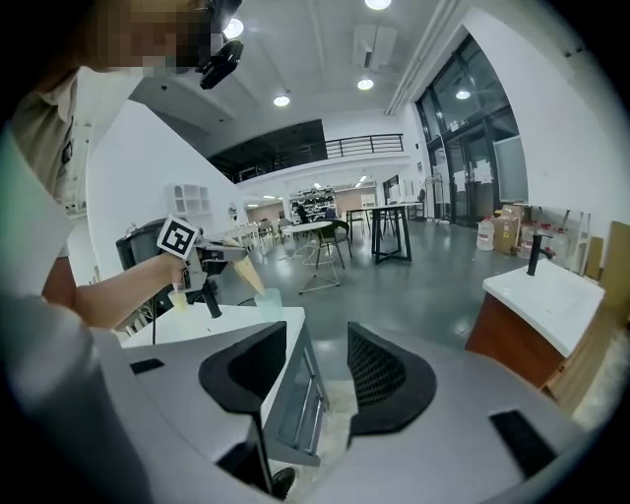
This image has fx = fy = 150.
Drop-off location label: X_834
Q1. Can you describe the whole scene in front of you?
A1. I'm looking through a fisheye view of a large, bright indoor space with a grey floor, white walls and an upper level with a railing. On the left, a person is working at a white table with a hand-held device that carries a square black-and-white marker. Tables and chairs stand further back, and a white sink with a dark faucet is on the right.

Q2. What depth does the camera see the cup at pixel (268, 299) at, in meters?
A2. About 0.42 m

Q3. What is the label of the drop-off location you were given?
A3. X_834

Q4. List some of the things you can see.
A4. Sink, faucet, tables, chairs, cardboard boxes, ceiling lights

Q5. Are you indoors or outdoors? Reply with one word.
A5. Indoors

